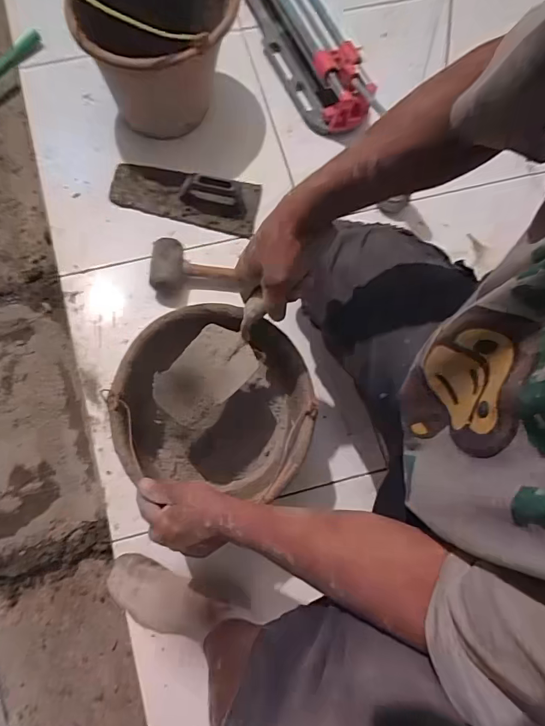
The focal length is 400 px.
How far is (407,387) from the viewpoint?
0.382m

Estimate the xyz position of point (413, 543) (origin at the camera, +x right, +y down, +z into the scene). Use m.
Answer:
(0.108, 0.148, 0.331)

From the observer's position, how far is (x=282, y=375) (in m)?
0.601

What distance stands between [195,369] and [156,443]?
0.502 ft

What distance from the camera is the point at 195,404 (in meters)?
0.487

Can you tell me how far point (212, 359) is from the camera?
1.662 feet

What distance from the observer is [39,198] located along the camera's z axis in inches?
31.17

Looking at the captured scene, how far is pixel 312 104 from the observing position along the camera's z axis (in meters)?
0.911

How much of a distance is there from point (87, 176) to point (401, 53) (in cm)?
73.1

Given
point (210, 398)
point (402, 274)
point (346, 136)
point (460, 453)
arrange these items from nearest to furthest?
point (460, 453), point (210, 398), point (402, 274), point (346, 136)

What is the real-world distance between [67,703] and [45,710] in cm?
3.7

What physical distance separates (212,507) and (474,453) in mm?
246

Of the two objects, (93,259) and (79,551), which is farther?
(93,259)

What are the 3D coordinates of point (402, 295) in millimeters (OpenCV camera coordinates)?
(160, -83, 566)

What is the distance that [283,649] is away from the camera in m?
0.329

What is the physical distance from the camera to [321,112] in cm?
86.2

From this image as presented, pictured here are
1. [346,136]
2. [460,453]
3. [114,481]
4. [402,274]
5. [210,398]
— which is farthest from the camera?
[346,136]

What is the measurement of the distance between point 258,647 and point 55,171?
0.881 metres

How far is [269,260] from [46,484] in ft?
1.752

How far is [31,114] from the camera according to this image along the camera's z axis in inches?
32.03

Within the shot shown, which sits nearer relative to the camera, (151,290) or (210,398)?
(210,398)

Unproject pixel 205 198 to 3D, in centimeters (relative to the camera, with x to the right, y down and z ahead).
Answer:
(-14.4, -31.8, 79.8)

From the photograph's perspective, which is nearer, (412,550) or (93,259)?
(412,550)
